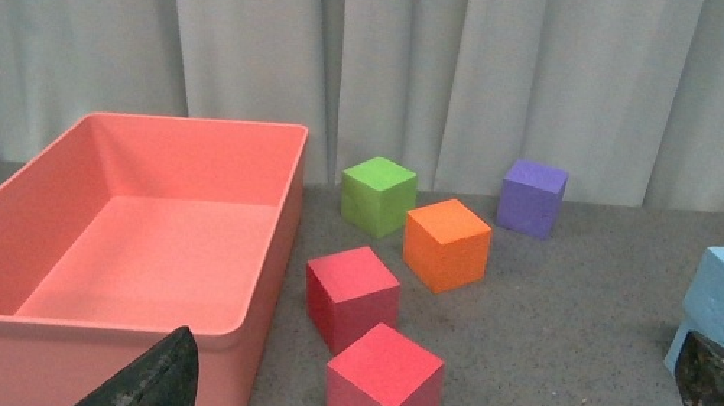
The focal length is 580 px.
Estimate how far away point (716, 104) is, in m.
0.659
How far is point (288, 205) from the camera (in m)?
0.527
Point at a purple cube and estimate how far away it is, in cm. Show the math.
Location: (533, 185)
Edge pixels: (520, 231), (540, 164)
Size in the image = √((540 - 520)² + (231 - 164)²) = 70 px
Real size ≈ 7.9 cm
Distance = focal length × real size / size in the image = 580 × 7.9 / 70 = 65.5 cm
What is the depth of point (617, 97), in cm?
64.5
